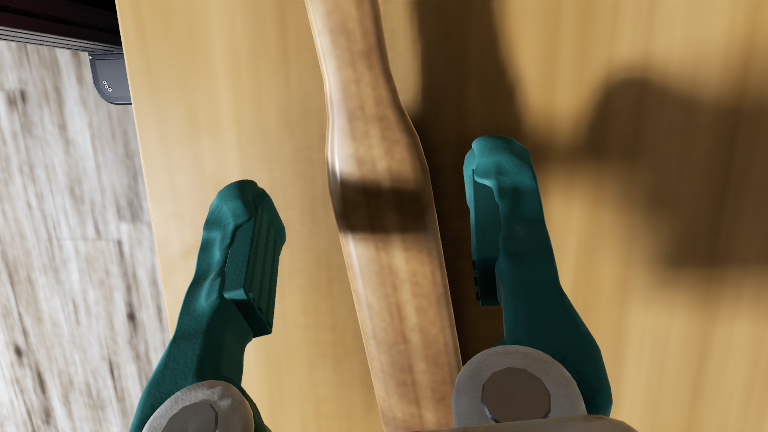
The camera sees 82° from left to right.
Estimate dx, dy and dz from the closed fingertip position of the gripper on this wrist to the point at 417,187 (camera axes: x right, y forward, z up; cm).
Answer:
(1.4, 0.3, 0.2)

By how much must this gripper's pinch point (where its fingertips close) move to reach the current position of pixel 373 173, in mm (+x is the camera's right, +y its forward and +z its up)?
(1, 2, 6)

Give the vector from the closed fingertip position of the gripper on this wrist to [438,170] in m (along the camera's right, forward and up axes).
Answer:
(0.024, 0.037, 0.010)

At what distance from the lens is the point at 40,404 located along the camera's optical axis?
53.41 inches

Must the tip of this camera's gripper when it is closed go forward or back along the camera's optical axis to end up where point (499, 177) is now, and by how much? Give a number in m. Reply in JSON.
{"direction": "back", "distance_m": 0.022}

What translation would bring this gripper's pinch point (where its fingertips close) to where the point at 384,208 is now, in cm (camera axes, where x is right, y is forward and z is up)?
(0.4, 0.5, -0.4)

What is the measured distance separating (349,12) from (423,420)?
0.13 metres

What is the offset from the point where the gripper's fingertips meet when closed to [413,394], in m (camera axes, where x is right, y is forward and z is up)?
(0.014, 0.020, -0.064)

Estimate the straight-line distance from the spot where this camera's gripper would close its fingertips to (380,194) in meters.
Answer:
0.005

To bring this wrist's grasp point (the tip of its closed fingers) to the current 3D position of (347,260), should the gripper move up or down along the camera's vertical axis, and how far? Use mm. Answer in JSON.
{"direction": "down", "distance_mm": 20}

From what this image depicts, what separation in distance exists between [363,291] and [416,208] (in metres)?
0.03

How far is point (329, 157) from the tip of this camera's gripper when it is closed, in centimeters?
1.6

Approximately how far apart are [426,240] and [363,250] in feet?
0.06

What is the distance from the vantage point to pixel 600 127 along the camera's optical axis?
0.494 feet

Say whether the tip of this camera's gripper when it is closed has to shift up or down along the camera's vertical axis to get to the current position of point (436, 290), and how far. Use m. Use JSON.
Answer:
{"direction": "down", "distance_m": 0.029}

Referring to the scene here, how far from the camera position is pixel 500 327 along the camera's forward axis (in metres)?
0.17

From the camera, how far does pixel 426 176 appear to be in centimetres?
12.7

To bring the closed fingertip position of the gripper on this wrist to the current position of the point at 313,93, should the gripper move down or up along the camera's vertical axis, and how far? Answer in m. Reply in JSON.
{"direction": "up", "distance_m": 0.037}

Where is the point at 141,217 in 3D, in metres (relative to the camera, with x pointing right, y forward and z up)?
(-0.639, 1.163, -0.004)

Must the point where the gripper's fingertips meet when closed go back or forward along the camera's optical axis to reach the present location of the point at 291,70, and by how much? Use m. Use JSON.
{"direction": "forward", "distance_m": 0.032}
